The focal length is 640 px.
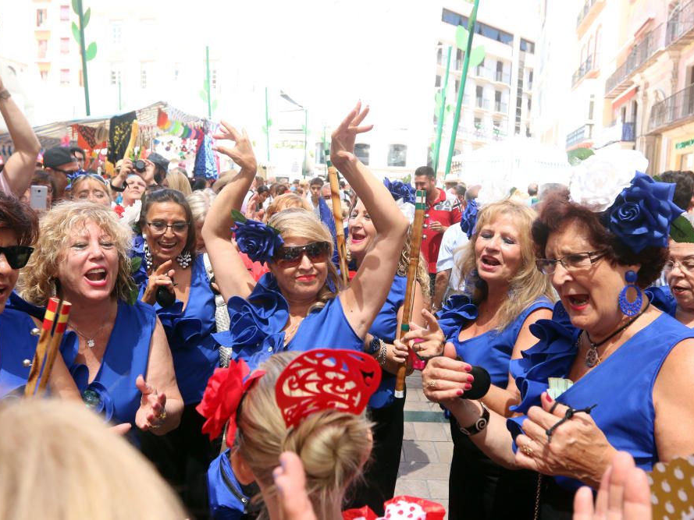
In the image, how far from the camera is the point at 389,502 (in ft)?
6.53

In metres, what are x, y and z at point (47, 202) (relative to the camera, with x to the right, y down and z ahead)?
(-2.35, -0.45, 4.98)

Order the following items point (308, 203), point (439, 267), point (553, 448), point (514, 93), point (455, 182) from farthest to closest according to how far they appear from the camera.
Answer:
point (514, 93) → point (455, 182) → point (439, 267) → point (308, 203) → point (553, 448)

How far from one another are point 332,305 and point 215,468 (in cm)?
87

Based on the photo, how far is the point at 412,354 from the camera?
2.76 meters

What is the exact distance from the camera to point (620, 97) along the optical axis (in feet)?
107

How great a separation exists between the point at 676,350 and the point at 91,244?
2.32 m

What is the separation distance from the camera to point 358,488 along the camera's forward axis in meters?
2.98

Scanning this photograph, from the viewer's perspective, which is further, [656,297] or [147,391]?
[656,297]

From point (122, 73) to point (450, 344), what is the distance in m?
50.9

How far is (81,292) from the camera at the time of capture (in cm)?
275

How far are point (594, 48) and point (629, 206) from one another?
39962mm

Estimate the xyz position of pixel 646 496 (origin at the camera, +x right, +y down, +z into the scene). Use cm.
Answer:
(51, 40, 108)

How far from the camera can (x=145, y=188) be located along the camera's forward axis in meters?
5.84

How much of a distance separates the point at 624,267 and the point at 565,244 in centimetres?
21

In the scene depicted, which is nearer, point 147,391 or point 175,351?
point 147,391

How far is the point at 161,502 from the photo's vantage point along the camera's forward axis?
792 millimetres

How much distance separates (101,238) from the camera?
2855 mm

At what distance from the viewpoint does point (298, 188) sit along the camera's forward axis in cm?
1469

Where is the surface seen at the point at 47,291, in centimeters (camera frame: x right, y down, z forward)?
(-133, 14, 282)

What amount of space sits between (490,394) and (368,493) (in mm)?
805

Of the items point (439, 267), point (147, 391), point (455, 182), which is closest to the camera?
point (147, 391)

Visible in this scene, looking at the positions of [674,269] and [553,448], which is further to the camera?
[674,269]
